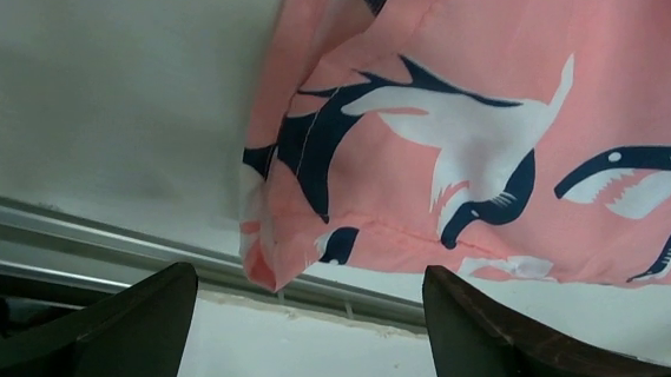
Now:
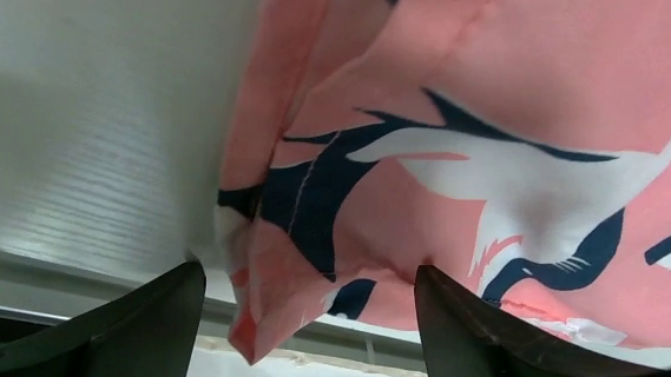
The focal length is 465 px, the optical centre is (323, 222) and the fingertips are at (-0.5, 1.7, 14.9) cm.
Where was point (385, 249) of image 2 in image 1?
[367, 194]
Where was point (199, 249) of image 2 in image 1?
[220, 208]
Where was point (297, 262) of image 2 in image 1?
[301, 203]
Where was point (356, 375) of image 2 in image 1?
[339, 329]
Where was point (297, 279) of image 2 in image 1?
[301, 219]
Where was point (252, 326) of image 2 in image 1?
[266, 264]
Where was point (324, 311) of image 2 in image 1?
[319, 257]
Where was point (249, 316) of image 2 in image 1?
[262, 255]
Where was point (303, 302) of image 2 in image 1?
[305, 240]
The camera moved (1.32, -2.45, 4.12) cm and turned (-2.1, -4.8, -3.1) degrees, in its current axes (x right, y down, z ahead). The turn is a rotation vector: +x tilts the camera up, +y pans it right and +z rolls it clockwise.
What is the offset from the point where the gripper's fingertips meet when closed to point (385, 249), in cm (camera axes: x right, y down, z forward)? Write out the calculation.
Same point in image 1: (367, 194)
Lens distortion: small
Without the rotation = (367, 194) rotated by (2.1, 4.8, 3.1) degrees = (409, 180)
Disparity in y = 180 - 249 = -69 px
Pixels from centre = 180 - 222 = -42 px
Depth = (focal length * move down - pixels from centre * move ahead) / disparity = (465 * (-2.45) - (-42) * 4.12) / (-69) = (-1139.25 - (-173.04)) / (-69) = -966.21 / (-69) = 14.0 cm
Right of the camera = (x - centre x) * depth / focal length = (385 - 323) * 14.0 / 465 = 1.9 cm
Down from the camera = (y - centre y) * depth / focal length = (249 - 222) * 14.0 / 465 = 0.8 cm
From the fingertips = (right, down, depth) - fingertips = (1.9, 0.8, 14.0) - (-0.5, 1.7, 14.9) = (2.4, -0.9, -0.9) cm
Is that point where the fingertips would close? maybe
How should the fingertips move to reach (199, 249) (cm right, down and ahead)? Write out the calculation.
Same point in image 1: (220, 208)
Lens distortion: small
Without the rotation = (220, 208) rotated by (2.1, 4.8, 3.1) degrees = (261, 187)
Disparity in x = 261 - 199 = 62 px
Pixels from centre = 261 - 323 = -62 px
Depth = (focal length * move right - pixels from centre * move ahead) / disparity = (465 * 1.32 - (-62) * 4.12) / 62 = (613.8 - (-255.44)) / 62 = 869.24 / 62 = 14.0 cm
Right of the camera = (x - centre x) * depth / focal length = (199 - 323) * 14.0 / 465 = -3.7 cm
Down from the camera = (y - centre y) * depth / focal length = (249 - 222) * 14.0 / 465 = 0.8 cm
From the fingertips = (right, down, depth) - fingertips = (-3.7, 0.8, 14.0) - (-0.5, 1.7, 14.9) = (-3.2, -0.9, -0.9) cm
Is that point where the fingertips would close? maybe
